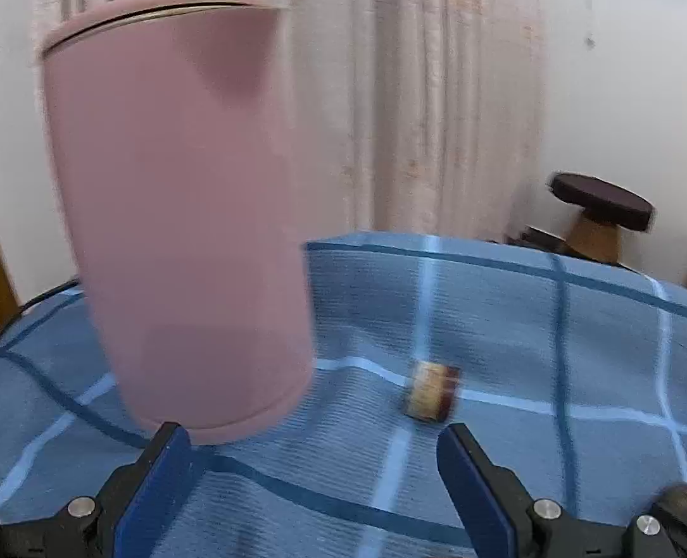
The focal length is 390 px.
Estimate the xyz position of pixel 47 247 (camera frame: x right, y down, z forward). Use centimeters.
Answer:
(-65.1, -9.3, 68.2)

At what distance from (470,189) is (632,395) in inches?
65.26

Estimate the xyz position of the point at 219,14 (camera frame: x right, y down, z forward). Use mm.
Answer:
(-44, -103, 118)

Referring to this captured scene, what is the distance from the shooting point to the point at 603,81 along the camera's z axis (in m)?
1.763

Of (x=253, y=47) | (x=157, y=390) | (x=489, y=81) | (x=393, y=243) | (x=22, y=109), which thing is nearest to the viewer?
(x=253, y=47)

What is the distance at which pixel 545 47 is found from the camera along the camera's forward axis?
185.0 centimetres

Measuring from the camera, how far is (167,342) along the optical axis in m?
0.171

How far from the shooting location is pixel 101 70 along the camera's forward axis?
110mm

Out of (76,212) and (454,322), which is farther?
(454,322)

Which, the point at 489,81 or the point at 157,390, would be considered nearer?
the point at 157,390

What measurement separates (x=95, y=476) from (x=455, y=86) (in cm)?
163.0

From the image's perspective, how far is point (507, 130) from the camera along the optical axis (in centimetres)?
183.5

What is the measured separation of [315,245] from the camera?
313 millimetres

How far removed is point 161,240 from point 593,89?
2629 mm

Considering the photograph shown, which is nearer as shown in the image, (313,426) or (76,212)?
(76,212)

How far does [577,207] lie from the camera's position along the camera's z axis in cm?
217.6

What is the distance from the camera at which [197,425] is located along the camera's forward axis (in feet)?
0.635

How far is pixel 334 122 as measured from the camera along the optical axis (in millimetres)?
1043

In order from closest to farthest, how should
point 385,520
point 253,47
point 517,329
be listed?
point 253,47
point 385,520
point 517,329

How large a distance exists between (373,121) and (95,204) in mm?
1146

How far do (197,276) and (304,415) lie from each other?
11.0 cm

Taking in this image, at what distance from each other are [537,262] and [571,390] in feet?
0.338

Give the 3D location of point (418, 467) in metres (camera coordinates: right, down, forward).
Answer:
(0.042, 0.099, 0.187)
